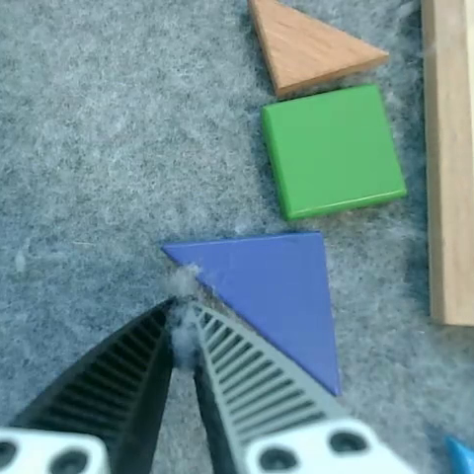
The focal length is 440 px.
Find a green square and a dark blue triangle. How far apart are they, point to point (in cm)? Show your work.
Green square: pixel (329, 140), depth ≈ 13.0 cm
Dark blue triangle: pixel (270, 276), depth ≈ 12.7 cm
Gap in the image plane ≈ 4.3 cm
Depth gap = 13.0 - 12.7 = 0.3 cm
Straight-line distance = √(gap in the image plane² + depth gap²) = √(4.3² + 0.3²) = 4.3 cm
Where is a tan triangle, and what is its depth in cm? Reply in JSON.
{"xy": [307, 51], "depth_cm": 13.4}
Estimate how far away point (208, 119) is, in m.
0.143
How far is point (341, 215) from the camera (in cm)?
13.6
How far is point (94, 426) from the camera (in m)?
0.081
